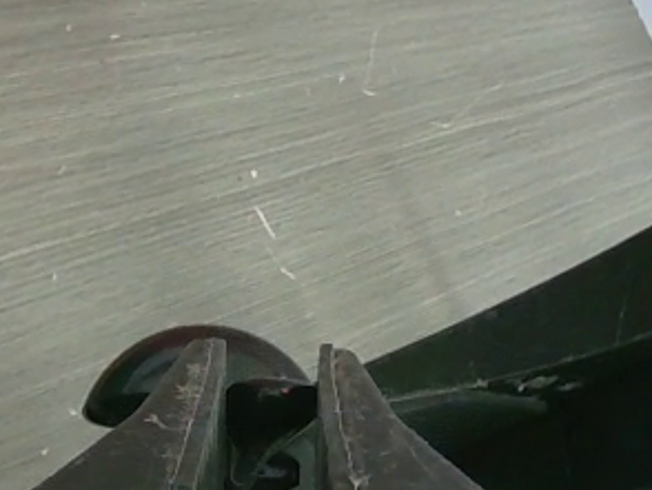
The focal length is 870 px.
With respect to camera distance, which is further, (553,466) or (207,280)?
(207,280)

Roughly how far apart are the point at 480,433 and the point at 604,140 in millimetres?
413

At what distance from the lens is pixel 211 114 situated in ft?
1.362

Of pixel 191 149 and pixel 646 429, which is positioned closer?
pixel 646 429

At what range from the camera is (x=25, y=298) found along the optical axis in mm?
336

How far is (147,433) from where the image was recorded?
0.332ft

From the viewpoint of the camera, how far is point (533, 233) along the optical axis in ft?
1.654

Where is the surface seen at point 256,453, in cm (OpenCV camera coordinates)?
(-1.3, 4.0, 16.3)

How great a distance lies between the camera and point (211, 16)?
1.428ft

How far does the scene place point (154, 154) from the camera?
0.390m

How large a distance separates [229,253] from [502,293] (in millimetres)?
163

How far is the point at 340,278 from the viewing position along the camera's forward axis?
0.421 metres

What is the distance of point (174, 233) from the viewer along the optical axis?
38.1 cm

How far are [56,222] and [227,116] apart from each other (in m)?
0.105

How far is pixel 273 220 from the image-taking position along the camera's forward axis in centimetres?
41.3

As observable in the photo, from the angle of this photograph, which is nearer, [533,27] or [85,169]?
[85,169]

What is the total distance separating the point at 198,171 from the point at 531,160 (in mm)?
221

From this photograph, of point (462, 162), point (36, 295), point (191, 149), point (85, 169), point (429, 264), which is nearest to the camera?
point (36, 295)

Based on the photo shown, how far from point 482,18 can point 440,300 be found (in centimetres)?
20.0

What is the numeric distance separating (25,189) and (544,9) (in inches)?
14.98

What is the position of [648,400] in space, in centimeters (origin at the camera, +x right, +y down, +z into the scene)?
(6.5, 3.2, 17.9)

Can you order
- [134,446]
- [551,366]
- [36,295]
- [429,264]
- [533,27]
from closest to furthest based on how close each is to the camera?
[134,446], [551,366], [36,295], [429,264], [533,27]

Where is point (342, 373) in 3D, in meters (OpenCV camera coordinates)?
(0.002, 0.019, 0.129)
